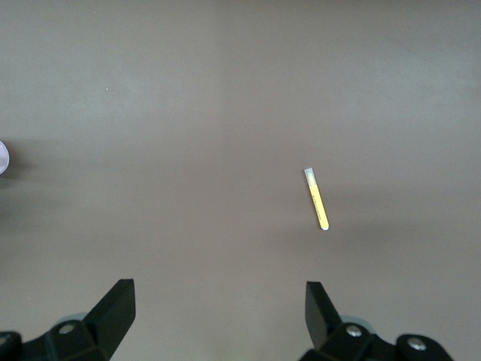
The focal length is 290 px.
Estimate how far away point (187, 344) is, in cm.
64.3
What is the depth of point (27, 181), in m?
0.572
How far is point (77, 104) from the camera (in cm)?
55.0
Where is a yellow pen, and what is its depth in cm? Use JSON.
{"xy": [310, 173], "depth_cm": 58.4}
